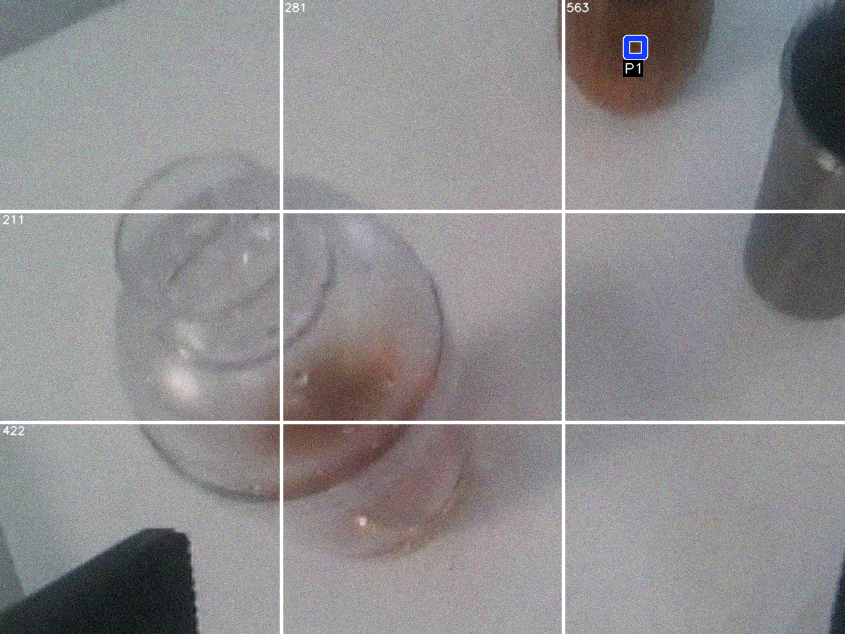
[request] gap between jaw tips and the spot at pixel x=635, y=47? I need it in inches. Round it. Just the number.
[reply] 13
